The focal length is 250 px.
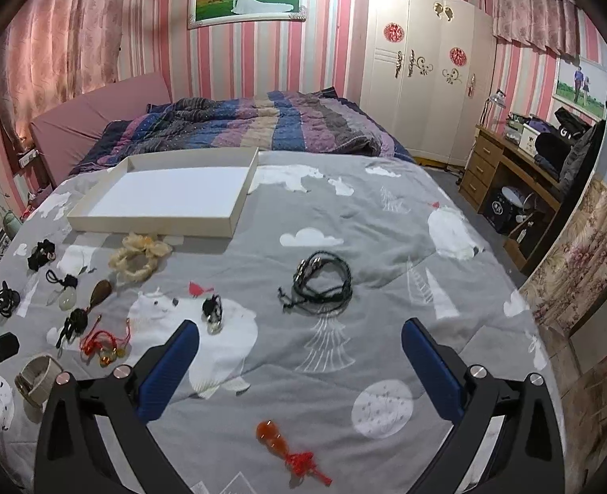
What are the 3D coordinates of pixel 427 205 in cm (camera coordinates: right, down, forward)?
(23.0, -7.6, 41.0)

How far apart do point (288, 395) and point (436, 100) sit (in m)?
2.89

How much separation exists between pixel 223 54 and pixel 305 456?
323.1cm

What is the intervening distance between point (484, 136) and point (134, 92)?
3.43 metres

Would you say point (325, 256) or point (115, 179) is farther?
point (115, 179)

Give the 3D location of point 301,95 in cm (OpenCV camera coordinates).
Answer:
(-1.7, -164.9, 230.4)

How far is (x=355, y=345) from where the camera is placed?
22.2 centimetres

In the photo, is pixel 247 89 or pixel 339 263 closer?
pixel 339 263

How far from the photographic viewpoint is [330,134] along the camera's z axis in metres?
1.23

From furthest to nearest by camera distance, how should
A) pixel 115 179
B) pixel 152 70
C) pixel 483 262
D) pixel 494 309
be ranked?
pixel 152 70, pixel 115 179, pixel 483 262, pixel 494 309

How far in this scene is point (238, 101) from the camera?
2081mm

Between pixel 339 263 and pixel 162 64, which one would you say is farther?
pixel 162 64

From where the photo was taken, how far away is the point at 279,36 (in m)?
2.01

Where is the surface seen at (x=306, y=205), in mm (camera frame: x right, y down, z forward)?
(4, -65, 382)

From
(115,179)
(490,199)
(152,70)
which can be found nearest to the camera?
(115,179)

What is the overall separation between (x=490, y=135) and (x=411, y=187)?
6.648ft

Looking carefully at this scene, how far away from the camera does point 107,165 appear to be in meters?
1.08

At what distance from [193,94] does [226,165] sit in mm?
2854

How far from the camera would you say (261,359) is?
20.5cm

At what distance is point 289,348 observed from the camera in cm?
21.6

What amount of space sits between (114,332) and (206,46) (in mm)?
3157

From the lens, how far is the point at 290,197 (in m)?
0.40

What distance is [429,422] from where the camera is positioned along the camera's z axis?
6.29 inches
